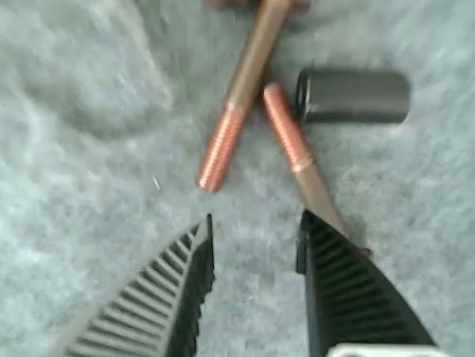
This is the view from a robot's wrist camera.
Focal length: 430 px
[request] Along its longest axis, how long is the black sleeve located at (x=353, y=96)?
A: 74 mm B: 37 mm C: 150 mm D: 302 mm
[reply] B
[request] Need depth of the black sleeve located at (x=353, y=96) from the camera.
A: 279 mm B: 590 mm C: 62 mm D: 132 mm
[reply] D
